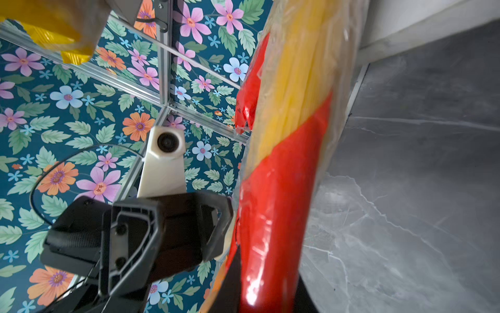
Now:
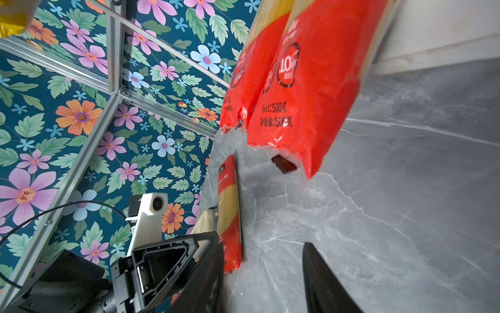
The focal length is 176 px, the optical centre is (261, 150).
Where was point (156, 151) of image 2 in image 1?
[195, 155]
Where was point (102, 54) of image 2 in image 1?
[155, 74]
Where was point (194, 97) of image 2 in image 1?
[228, 105]
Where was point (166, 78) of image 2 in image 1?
[204, 90]
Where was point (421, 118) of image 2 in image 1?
[458, 113]
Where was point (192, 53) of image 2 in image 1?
[225, 66]
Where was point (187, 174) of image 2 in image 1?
[221, 177]
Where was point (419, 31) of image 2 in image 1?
[393, 13]
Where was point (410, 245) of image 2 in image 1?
[441, 260]
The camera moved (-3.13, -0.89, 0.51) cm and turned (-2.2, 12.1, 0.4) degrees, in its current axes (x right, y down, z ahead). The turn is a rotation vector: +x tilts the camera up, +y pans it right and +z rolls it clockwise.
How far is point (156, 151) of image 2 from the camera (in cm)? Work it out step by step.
Match in image 1: (195, 155)
Lens distortion: small
Corrected for the turn = (195, 155) rotated by (2.2, -12.1, -0.4) degrees = (148, 149)
Disparity in x = 148 - 156 = -8 px, too small to triangulate
Depth ≈ 71.5 cm
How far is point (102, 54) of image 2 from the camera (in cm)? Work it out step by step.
Match in image 1: (155, 74)
Lens distortion: small, but non-square pixels can throw off triangulation
Depth ≈ 53.2 cm
